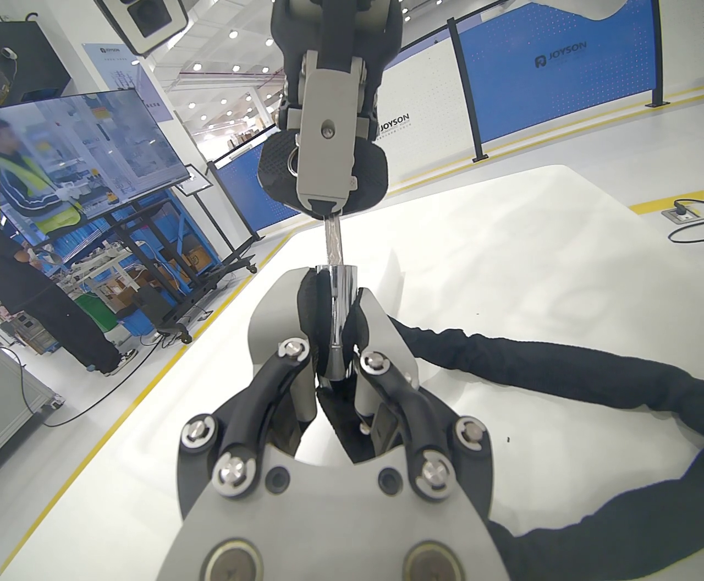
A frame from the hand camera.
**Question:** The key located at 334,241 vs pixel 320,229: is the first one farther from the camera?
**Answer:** no

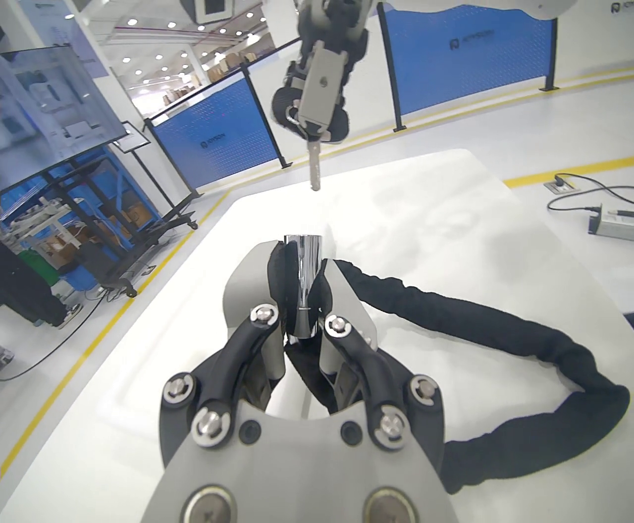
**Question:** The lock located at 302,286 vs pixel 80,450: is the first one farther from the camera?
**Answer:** no

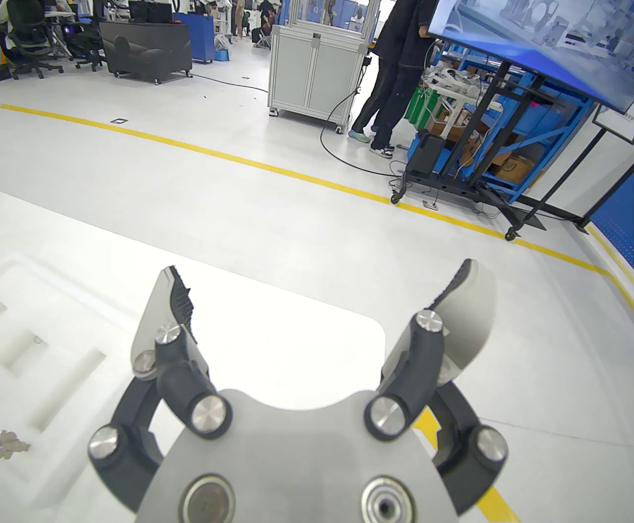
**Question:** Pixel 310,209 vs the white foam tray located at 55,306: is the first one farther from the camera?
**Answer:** yes

